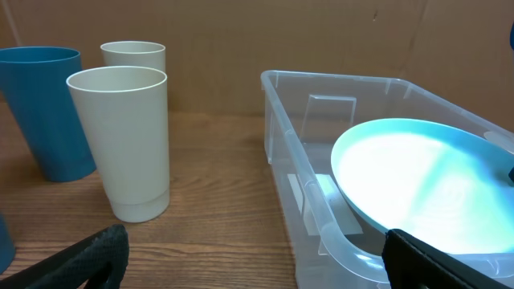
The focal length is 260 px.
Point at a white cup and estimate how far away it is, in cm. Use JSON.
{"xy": [118, 92], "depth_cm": 22.3}
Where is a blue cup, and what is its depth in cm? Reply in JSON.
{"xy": [36, 67], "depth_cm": 27.8}
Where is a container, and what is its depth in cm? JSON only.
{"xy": [318, 103], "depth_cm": 47.2}
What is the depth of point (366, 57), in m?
0.567
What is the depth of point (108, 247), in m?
0.083
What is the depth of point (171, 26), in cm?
51.3
